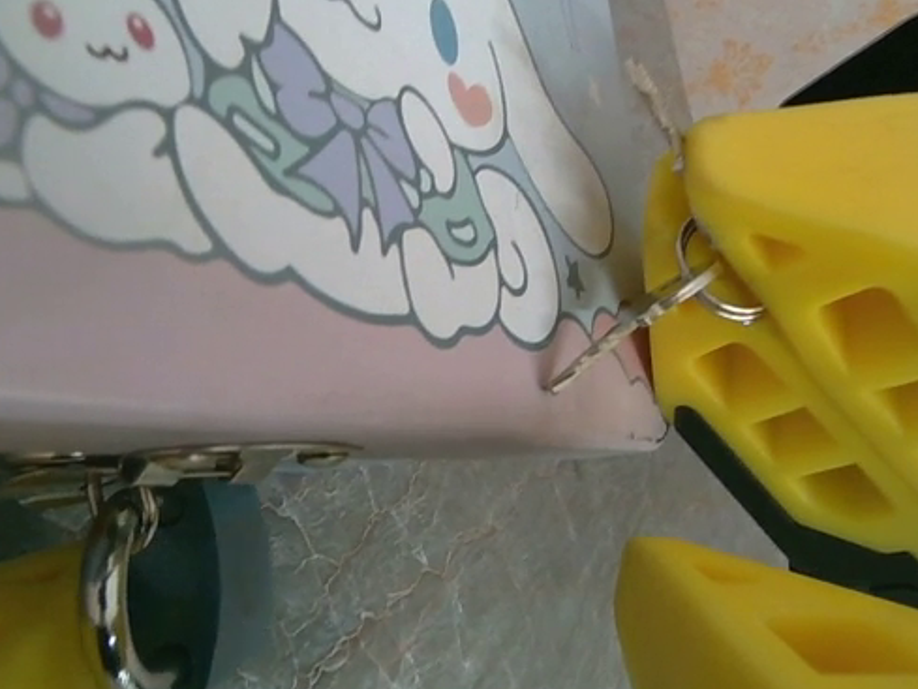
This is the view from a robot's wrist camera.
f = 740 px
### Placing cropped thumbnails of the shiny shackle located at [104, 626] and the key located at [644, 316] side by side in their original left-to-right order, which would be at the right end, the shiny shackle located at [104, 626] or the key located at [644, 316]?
the key

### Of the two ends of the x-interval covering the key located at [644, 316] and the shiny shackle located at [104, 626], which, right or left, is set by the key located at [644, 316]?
right

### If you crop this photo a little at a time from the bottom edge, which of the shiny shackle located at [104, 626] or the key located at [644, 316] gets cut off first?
the shiny shackle

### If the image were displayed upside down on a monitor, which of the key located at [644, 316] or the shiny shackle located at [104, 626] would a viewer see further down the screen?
the key

